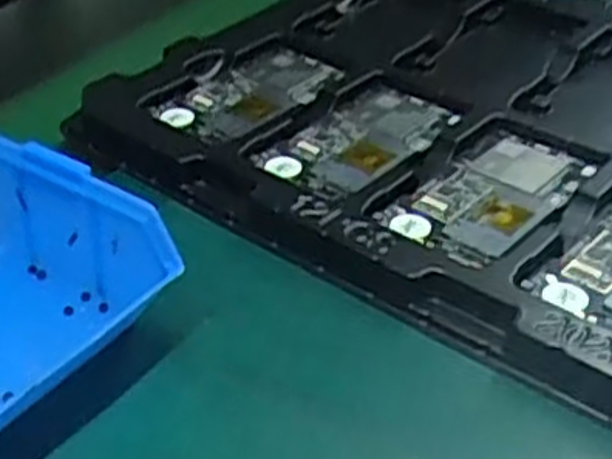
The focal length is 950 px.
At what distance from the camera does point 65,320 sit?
429 mm

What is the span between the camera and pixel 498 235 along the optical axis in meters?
0.465

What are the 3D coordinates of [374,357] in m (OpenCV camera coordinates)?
(0.030, 0.057, 0.422)

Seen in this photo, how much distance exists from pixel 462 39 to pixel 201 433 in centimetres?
38.3

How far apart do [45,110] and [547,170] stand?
96.6cm

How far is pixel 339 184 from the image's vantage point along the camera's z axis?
494 mm

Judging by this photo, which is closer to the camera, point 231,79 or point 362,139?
point 362,139

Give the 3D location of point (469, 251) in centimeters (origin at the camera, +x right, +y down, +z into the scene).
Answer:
(7.7, 1.0, 45.7)

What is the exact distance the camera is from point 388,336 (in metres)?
0.430

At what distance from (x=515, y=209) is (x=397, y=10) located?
0.281m

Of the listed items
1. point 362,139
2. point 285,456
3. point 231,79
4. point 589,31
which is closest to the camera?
point 285,456

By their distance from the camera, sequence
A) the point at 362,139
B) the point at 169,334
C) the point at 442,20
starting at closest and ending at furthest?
1. the point at 169,334
2. the point at 362,139
3. the point at 442,20

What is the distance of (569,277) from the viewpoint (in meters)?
0.448

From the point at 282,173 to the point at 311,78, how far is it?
11.6 cm

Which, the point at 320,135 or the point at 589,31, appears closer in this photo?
the point at 320,135

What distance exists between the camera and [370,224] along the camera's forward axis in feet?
1.519

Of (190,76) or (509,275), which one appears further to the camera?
(190,76)

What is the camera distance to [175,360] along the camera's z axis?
1.357 ft

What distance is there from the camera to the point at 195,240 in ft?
1.575

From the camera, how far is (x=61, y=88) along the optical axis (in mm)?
1301

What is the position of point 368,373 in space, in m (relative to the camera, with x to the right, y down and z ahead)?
(0.027, 0.063, 0.417)

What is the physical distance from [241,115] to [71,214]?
0.163m

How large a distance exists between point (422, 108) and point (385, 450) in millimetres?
243
